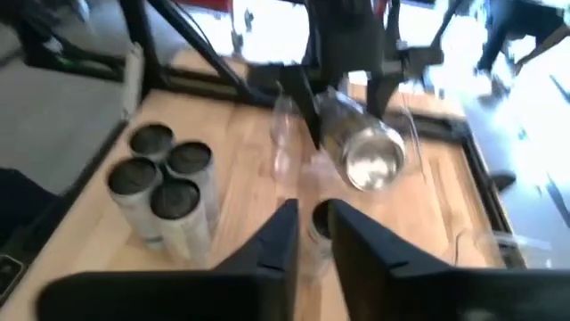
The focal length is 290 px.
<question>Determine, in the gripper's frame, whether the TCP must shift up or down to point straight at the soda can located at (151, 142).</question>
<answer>down</answer>
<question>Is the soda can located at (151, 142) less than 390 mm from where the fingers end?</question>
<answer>yes</answer>
